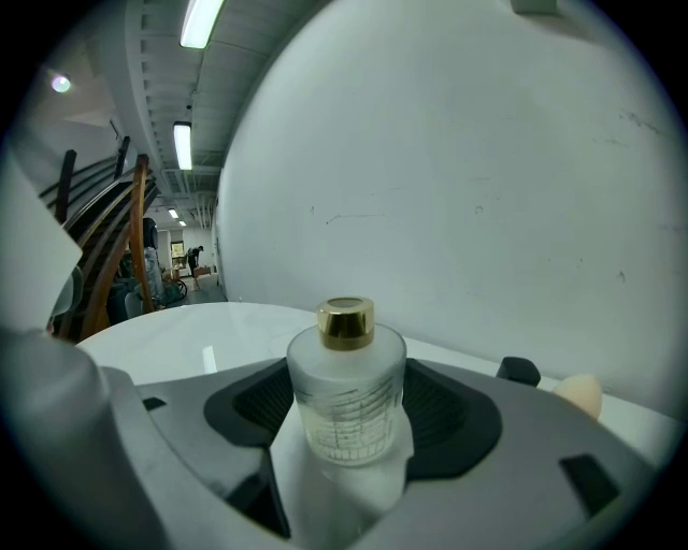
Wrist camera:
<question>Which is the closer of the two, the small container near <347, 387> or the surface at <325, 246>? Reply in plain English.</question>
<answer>Depth-wise, of the small container near <347, 387> and the surface at <325, 246>, the nearer is the small container near <347, 387>.</answer>
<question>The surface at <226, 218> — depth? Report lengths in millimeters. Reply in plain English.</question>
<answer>From the viewpoint of this photo, the surface at <226, 218> is 1532 millimeters away.</answer>
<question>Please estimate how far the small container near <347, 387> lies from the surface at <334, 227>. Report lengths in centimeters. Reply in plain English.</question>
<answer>Measured in 3D, the distance from the small container near <347, 387> to the surface at <334, 227> is 28.9 centimeters.</answer>
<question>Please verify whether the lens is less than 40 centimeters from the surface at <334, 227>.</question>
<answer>Yes.</answer>
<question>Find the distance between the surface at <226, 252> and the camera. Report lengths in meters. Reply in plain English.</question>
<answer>Along the camera's viewing axis, the surface at <226, 252> is 1.724 meters out.</answer>
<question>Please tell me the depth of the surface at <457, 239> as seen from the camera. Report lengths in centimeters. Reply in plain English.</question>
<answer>The distance from the camera to the surface at <457, 239> is 16.7 centimeters.</answer>
